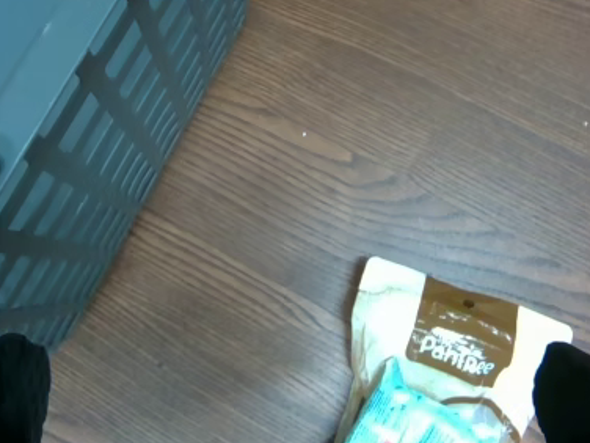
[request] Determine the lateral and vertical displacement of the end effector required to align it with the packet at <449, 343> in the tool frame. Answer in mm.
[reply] 113 millimeters right, 179 millimeters down
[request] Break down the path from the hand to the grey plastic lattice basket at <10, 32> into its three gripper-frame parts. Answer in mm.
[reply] 228 millimeters left, 1 millimeter up, 361 millimeters forward
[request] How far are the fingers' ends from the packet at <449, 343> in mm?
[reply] 289 millimeters
